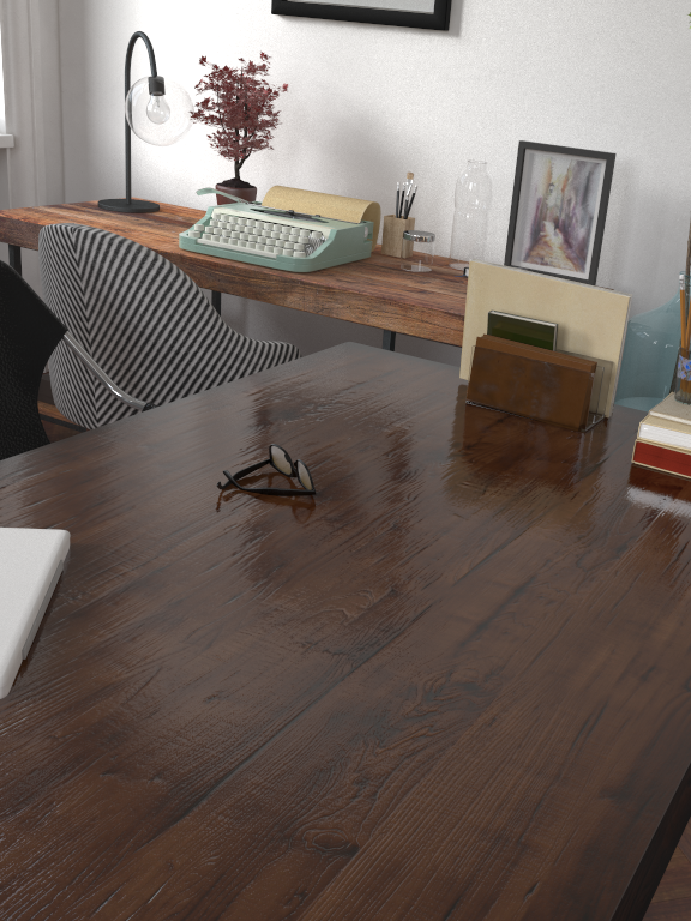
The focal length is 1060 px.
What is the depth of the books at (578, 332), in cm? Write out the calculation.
Edges: (464, 319), (621, 356)
Actual size: about 29.0 cm
Size in pixels = sqrt((621 - 464)^2 + (356 - 319)^2) = 161 px
Depth = focal length * actual size / size in pixels = 1060 * 29.0 / 161 = 190.9 cm
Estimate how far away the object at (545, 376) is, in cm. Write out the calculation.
Edges: (468, 381), (602, 412)
Actual size: about 24.6 cm
Size in pixels = sqrt((602 - 468)^2 + (412 - 381)^2) = 138 px
Depth = focal length * actual size / size in pixels = 1060 * 24.6 / 138 = 189.0 cm
